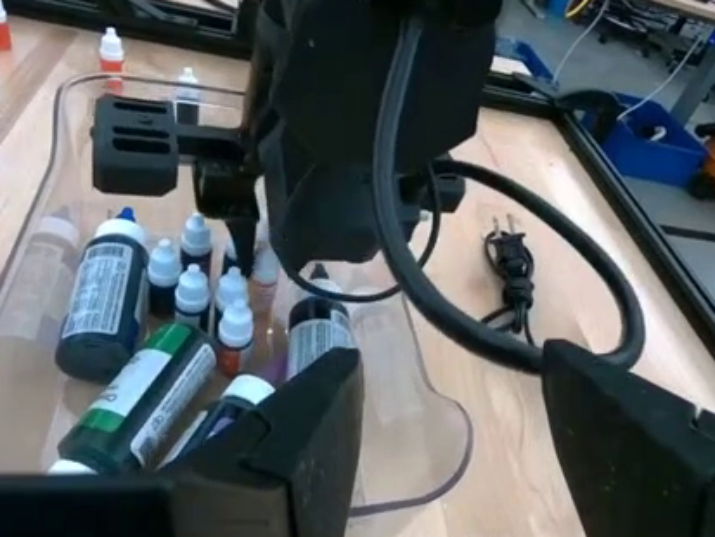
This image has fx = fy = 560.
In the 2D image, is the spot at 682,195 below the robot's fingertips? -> no
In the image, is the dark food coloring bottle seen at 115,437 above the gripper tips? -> no
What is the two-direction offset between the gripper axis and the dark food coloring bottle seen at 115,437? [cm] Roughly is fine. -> left 13 centimetres; down 9 centimetres
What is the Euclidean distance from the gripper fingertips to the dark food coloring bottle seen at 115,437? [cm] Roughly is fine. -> 18 centimetres
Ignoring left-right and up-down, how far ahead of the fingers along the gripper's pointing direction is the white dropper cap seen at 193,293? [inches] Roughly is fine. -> 7 inches
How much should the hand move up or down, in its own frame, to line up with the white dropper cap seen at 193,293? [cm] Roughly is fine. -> down 6 centimetres
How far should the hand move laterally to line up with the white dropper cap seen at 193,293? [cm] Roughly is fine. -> left 12 centimetres
